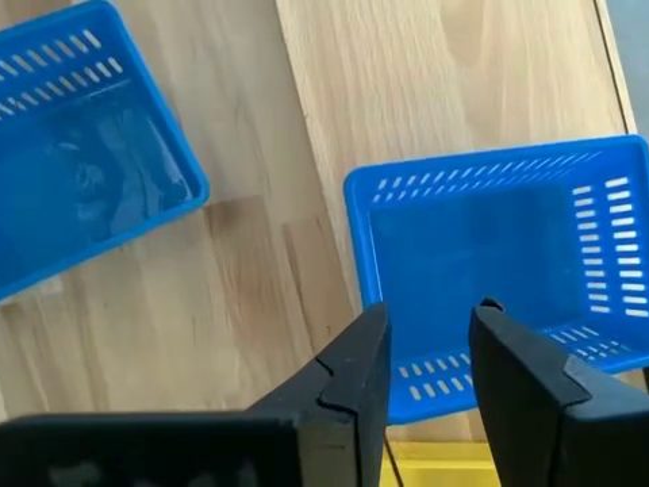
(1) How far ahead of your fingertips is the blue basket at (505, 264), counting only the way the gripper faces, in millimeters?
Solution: 151
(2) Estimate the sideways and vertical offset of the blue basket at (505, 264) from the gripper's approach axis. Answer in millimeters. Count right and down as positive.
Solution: 60, 49
